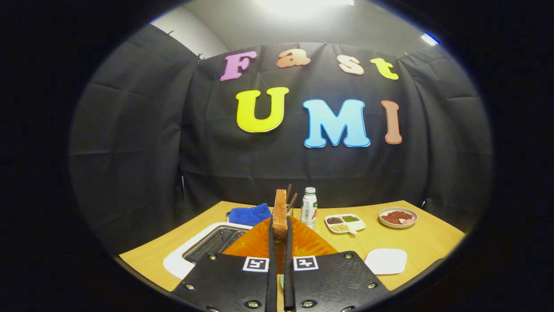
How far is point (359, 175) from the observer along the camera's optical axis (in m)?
0.691

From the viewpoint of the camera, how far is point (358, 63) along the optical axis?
69.2cm

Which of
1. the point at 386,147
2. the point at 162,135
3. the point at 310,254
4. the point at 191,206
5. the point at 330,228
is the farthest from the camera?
the point at 191,206

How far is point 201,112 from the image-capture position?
0.846m

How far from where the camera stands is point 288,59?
78.7 centimetres

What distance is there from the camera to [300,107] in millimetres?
753

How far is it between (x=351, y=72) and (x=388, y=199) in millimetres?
959

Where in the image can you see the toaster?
[206,246]

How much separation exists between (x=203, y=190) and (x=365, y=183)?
974mm

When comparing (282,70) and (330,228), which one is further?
(282,70)

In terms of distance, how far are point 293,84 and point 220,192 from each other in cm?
85.5

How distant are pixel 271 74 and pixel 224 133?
52.4 cm

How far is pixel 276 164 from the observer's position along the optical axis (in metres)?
0.760

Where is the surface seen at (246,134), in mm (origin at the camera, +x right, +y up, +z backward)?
(-167, 139, -789)

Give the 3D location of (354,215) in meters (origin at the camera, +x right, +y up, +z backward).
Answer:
(0.350, -0.305, -0.541)

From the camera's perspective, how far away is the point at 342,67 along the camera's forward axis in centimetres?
71.3

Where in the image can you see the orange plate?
[254,242]

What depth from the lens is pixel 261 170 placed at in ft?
2.527
